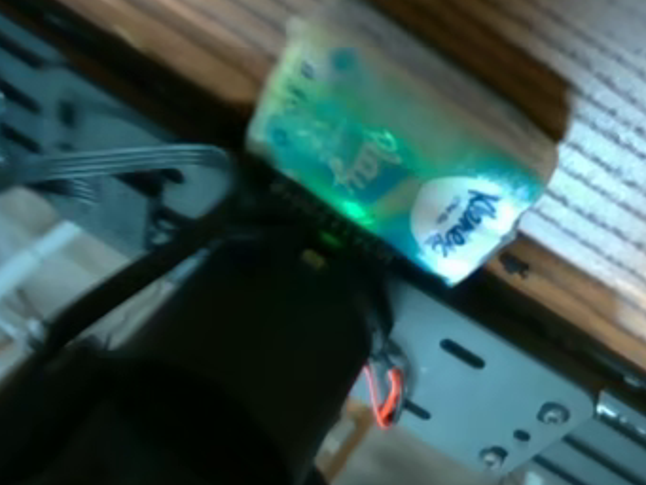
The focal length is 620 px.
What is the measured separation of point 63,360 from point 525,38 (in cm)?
13.0

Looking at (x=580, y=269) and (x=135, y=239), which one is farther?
(x=135, y=239)

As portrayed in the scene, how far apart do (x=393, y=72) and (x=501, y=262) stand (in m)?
0.08

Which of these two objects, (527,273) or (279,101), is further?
(527,273)

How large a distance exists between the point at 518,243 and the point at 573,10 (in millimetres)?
74

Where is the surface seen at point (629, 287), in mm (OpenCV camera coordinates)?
(96, 14, 181)

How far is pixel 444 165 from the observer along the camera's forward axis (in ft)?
0.50

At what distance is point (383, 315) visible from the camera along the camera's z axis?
0.20m

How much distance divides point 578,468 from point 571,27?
15.8cm

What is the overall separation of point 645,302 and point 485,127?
0.275ft

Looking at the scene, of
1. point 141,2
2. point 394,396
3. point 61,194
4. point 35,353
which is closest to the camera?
point 35,353

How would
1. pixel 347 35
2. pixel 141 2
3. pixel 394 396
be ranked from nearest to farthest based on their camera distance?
pixel 347 35 < pixel 141 2 < pixel 394 396

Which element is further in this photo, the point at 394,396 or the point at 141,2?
the point at 394,396

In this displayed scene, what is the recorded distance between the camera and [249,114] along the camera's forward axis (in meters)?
0.21

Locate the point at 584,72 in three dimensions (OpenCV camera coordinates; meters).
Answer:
(0.067, -0.043, 0.151)

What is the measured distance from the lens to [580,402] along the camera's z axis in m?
0.19

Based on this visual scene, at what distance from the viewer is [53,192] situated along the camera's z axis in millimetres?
248

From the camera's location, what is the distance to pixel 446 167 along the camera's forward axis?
6.05 inches

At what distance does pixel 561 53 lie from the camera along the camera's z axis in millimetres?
151

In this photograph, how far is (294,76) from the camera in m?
0.16

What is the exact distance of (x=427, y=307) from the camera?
0.19 meters

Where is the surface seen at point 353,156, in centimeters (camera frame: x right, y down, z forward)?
(0.9, -2.3, 16.4)

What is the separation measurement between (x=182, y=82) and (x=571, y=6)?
13.0 cm
